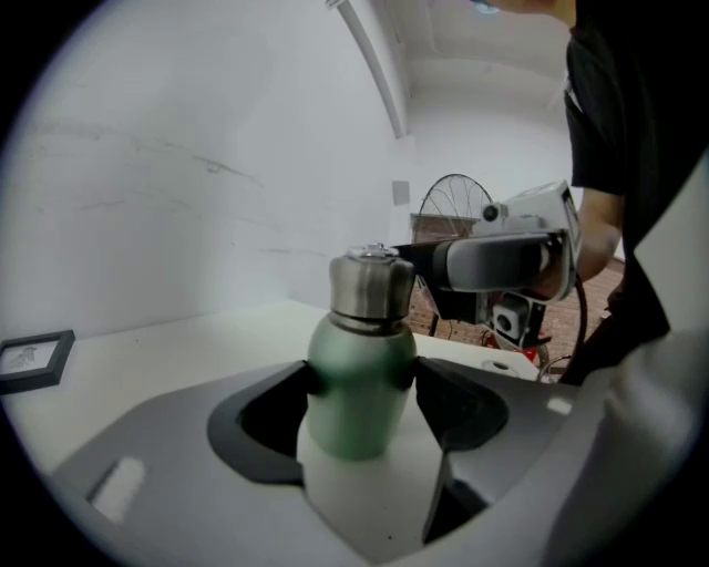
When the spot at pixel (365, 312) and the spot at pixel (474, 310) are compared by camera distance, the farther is the spot at pixel (474, 310).
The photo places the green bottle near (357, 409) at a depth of 9 cm.
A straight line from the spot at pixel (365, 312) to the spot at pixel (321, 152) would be 59 cm long.
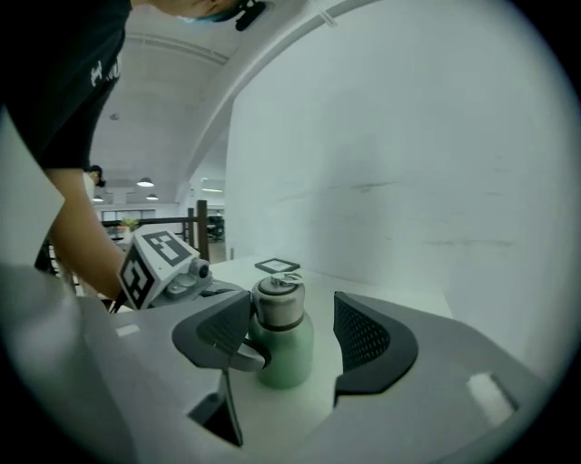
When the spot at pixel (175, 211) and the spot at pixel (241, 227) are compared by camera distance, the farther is the spot at pixel (175, 211).
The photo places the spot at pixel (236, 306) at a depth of 7 cm.
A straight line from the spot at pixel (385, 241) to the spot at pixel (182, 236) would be 248 cm long.
